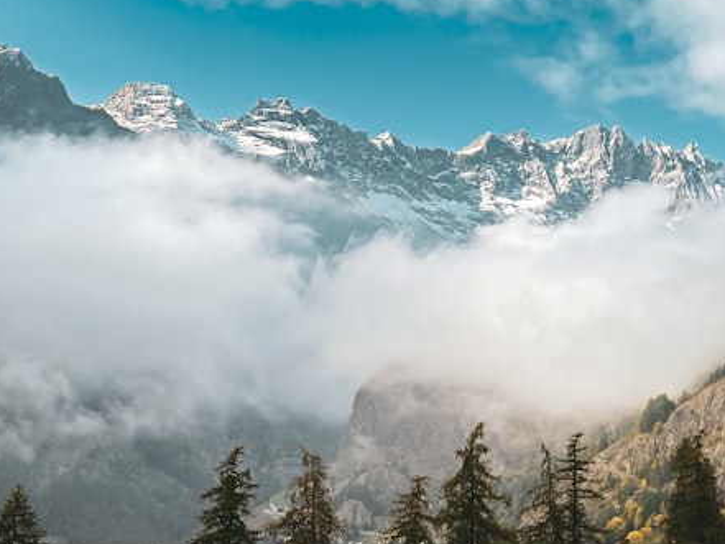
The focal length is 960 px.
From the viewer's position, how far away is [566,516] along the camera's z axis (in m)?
79.2

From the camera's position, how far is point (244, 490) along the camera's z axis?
72519 mm

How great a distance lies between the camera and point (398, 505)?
7768cm

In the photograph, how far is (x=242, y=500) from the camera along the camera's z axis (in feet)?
227

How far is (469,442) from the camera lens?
77446 mm

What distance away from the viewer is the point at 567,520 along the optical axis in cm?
7919
